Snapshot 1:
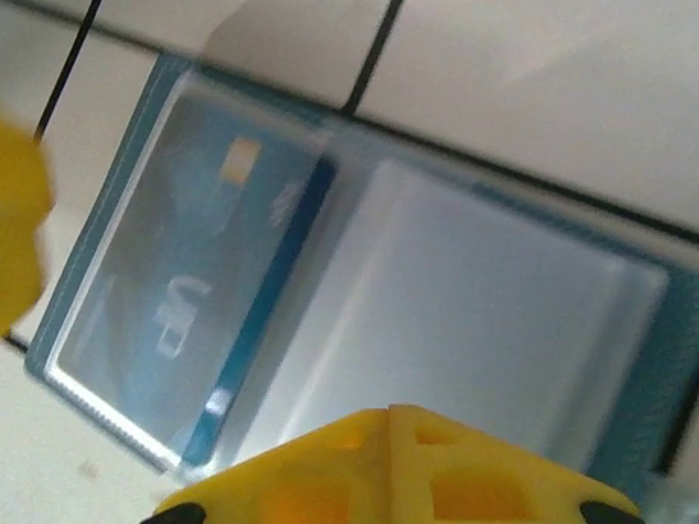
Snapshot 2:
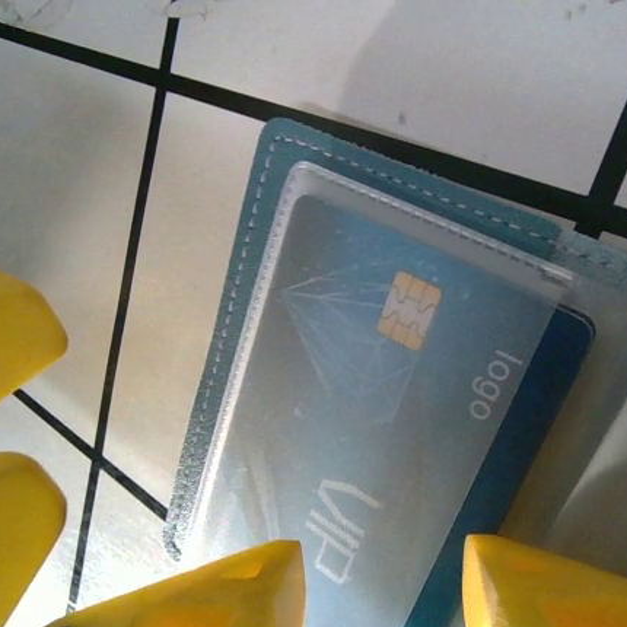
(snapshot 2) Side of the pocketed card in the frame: right.
